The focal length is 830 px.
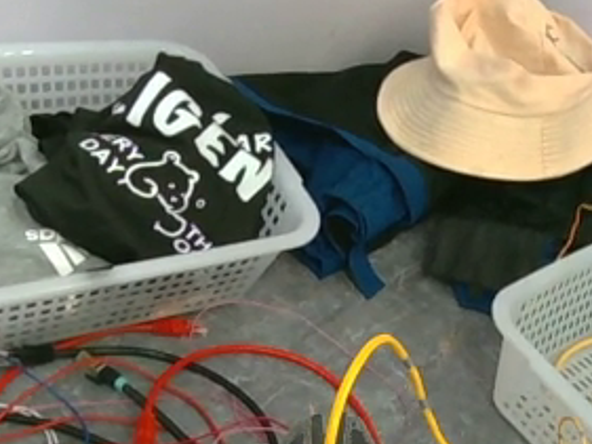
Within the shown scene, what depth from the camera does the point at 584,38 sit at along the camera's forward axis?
83.4cm

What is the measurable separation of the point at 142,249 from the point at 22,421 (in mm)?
142

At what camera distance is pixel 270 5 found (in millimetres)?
842

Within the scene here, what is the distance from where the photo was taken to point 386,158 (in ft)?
2.451

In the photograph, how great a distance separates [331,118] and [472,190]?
154 millimetres

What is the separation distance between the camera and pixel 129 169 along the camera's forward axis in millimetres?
593

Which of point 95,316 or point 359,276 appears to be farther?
point 359,276

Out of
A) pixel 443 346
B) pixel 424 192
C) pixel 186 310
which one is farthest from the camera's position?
pixel 424 192

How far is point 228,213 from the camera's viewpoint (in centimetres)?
62.4

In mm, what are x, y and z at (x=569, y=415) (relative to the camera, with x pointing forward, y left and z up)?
(573, -197, -139)

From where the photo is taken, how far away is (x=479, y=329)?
0.738 metres

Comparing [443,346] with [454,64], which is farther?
[454,64]

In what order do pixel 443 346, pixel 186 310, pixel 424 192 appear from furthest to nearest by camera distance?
pixel 424 192
pixel 443 346
pixel 186 310

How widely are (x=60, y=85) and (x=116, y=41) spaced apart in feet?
0.206

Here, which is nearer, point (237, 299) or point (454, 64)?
point (237, 299)

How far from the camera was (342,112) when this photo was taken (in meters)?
0.843

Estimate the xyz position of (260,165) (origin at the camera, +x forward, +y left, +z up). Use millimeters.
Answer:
(650, 27, 42)

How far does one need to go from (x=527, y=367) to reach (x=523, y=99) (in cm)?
27.4

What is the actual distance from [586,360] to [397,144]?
0.266 m

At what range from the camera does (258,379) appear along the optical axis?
634 millimetres

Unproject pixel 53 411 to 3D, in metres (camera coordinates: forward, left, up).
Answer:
(0.566, 0.167, -0.131)

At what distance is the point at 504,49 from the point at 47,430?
0.561m

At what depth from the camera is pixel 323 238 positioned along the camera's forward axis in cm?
73.3
